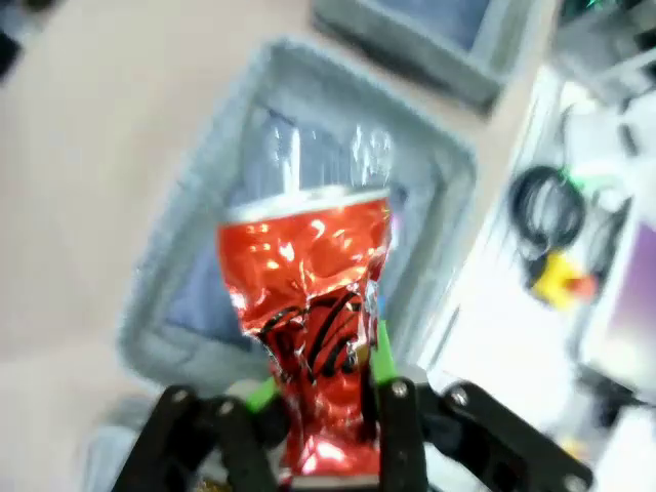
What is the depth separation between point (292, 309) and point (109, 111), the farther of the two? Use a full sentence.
Point (109, 111) sits deeper in the scene than point (292, 309), by 8.4 inches.
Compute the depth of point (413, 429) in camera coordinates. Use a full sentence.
The distance from the camera to point (413, 429) is 3.4 inches.
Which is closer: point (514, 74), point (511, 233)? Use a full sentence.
Of point (514, 74) and point (511, 233), the lower depth value goes to point (514, 74).
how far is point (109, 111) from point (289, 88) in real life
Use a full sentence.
Point (289, 88) and point (109, 111) are 7.7 inches apart.
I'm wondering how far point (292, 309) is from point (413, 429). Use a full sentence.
Measured in 3D, the distance from point (413, 429) to point (292, 309) is 2.0 inches.
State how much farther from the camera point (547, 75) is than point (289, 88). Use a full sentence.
Behind point (289, 88), at a greater camera distance, sits point (547, 75), by 10.5 inches.
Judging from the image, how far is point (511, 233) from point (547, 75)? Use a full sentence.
The 3D distance between point (511, 233) and point (547, 75) comes to 13.6 inches.
